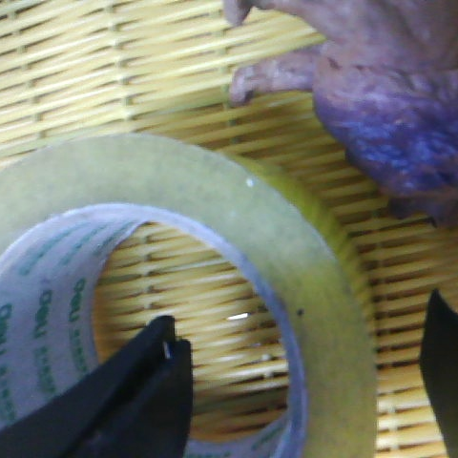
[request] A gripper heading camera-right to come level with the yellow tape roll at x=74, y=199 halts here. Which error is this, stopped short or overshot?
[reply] overshot
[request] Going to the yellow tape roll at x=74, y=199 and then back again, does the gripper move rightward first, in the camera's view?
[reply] no
